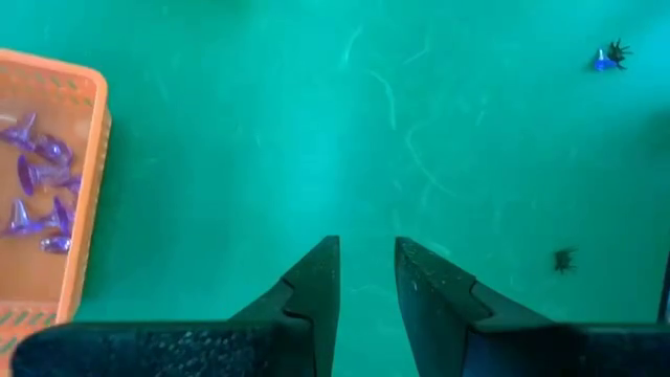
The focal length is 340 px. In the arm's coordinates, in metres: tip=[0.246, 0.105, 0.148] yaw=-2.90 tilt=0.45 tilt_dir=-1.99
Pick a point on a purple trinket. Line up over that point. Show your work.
Purple trinket: pixel (36, 174)
Spot straight below the gripper: (294, 218)
Offset right in the picture ≈ -0.159 m
Offset up in the picture ≈ 0.032 m
Picture right, in the arm's axes = (cos(yaw), sin(yaw)) = (cos(-2.90), sin(-2.90)) = (-0.971, -0.239)
Picture up, in the arm's axes = (-sin(yaw), cos(yaw)) = (0.239, -0.971)
Move = offset right · picture right + offset up · picture up = -0.159 · (-0.971, -0.239) + 0.032 · (0.239, -0.971) = (0.162, 0.007) m
Goal = tip + move = (0.246, 0.105) + (0.162, 0.007) = (0.408, 0.112) m
Length of the move = √(0.162² + 0.007²) = 0.162 m
Lined up before moving (within 0.02 m)? 0.162 ≥ 0.02, so no
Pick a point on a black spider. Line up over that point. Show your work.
Black spider: pixel (563, 265)
Spot straight below the gripper: (294, 218)
Offset right in the picture ≈ 0.280 m
Offset up in the picture ≈ -0.057 m
Picture right, in the arm's axes = (cos(yaw), sin(yaw)) = (cos(-2.90), sin(-2.90)) = (-0.971, -0.239)
Picture up, in the arm's axes = (-sin(yaw), cos(yaw)) = (0.239, -0.971)
Move = offset right · picture right + offset up · picture up = 0.280 · (-0.971, -0.239) + (-0.057) · (0.239, -0.971) = (-0.286, -0.012) m
Goal = tip + move = (0.246, 0.105) + (-0.286, -0.012) = (-0.040, 0.093) m
Length of the move = √((-0.286)² + (-0.012)²) = 0.286 m
Lined up before moving (within 0.02 m)? 0.286 ≥ 0.02, so no
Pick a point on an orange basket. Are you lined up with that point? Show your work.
Orange basket: pixel (52, 88)
Spot straight below the gripper: (294, 218)
Offset right in the picture ≈ -0.138 m
Offset up in the picture ≈ 0.077 m
Picture right, in the arm's axes = (cos(yaw), sin(yaw)) = (cos(-2.90), sin(-2.90)) = (-0.971, -0.239)
Picture up, in the arm's axes = (-sin(yaw), cos(yaw)) = (0.239, -0.971)
Move = offset right · picture right + offset up · picture up = -0.138 · (-0.971, -0.239) + 0.077 · (0.239, -0.971) = (0.152, -0.042) m
Goal = tip + move = (0.246, 0.105) + (0.152, -0.042) = (0.398, 0.063) m
Length of the move = √(0.152² + (-0.042)²) = 0.158 m
Lined up (within 0.02 m)? 0.158 ≥ 0.02, so no
